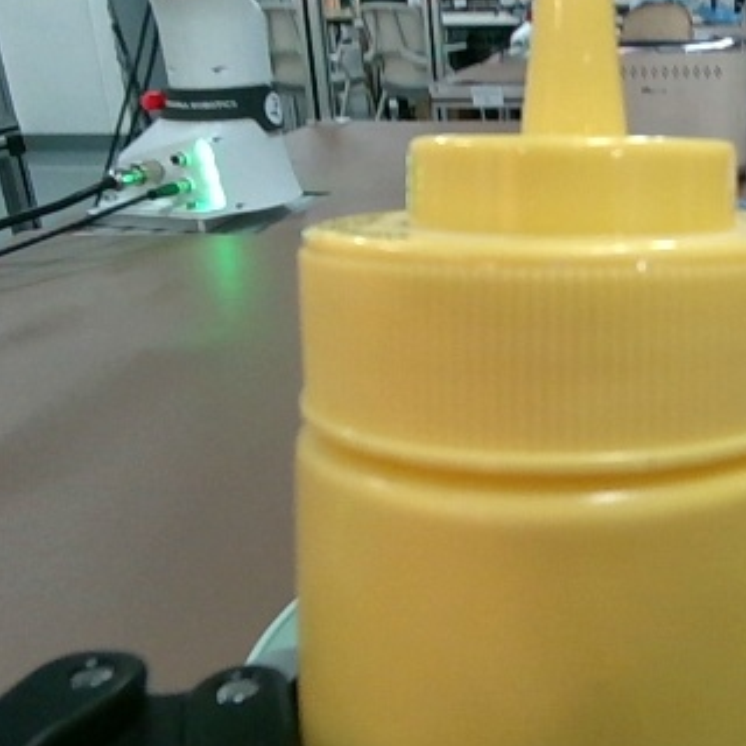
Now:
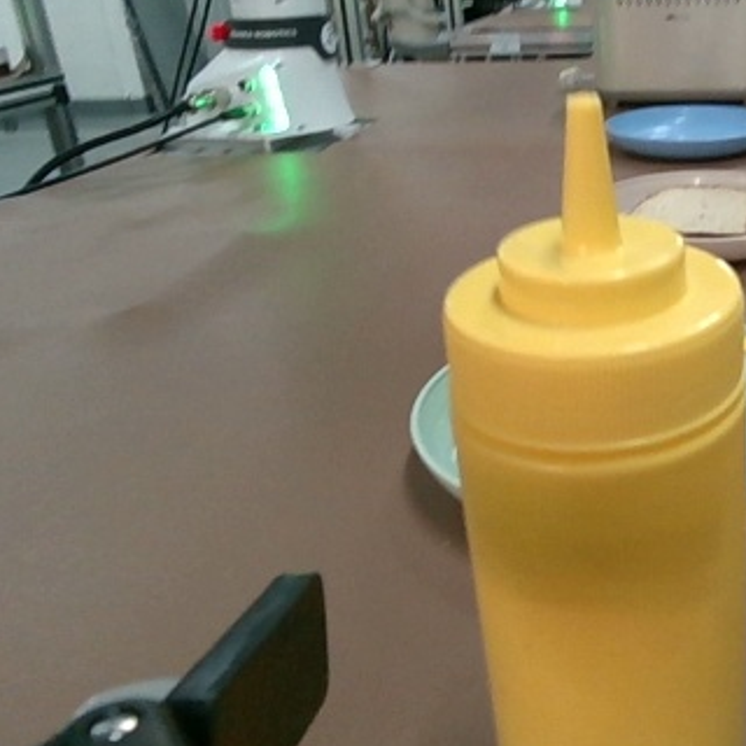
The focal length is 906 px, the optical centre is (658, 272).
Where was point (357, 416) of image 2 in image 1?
[194, 652]
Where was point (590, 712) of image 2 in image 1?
out of view
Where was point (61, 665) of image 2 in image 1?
out of view
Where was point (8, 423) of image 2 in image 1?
out of view
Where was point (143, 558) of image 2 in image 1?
out of view
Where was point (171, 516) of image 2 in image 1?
out of view
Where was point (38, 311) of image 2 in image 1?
out of view
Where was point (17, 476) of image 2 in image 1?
out of view
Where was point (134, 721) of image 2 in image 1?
on the gripper
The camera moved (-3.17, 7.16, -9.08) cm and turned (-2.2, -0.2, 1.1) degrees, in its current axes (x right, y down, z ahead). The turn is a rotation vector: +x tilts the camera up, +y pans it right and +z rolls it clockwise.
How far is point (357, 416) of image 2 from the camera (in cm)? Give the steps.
Match in image 1: (194, 652)
Lens distortion: small
Corrected for the turn = (194, 652) rotated by (2.2, 0.2, -1.1) degrees = (212, 620)
Parallax in y = 620 - 416 = 204 px
Pixels from centre = 620 - 272 = 348 px
Depth = (focal length * move down - pixels from centre * move ahead) / parallax = (906 * 7.16 - 348 * (-9.08)) / 204 = (6486.96 - (-3159.84)) / 204 = 9646.8 / 204 = 47.3 cm
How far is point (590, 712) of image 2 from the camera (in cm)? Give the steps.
Match in image 1: out of view, so can't triangulate
Depth ~ 18.7 cm
